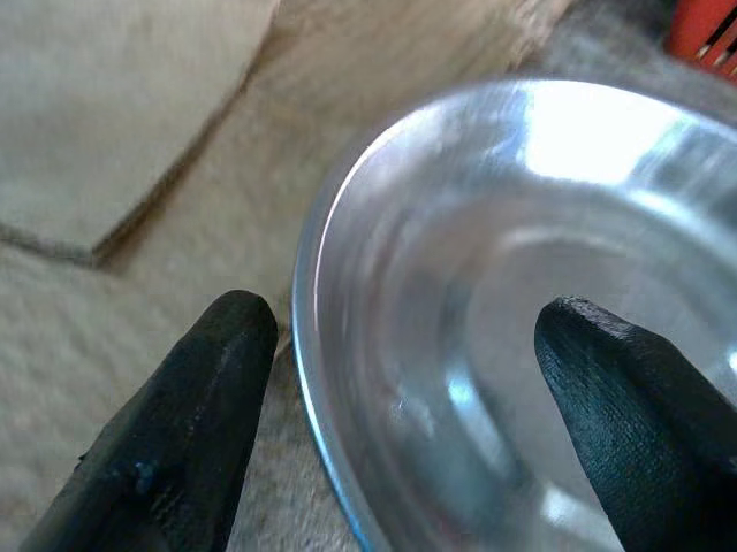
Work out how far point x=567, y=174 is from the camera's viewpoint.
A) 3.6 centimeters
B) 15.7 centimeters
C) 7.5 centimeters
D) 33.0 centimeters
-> B
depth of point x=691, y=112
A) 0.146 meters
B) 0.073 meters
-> A
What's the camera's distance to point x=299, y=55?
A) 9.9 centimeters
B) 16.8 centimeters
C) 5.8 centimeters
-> B
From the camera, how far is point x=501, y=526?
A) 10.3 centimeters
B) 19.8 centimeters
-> A
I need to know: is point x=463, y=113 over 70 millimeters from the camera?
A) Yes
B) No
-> A
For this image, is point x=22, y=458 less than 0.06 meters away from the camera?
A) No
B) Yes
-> A
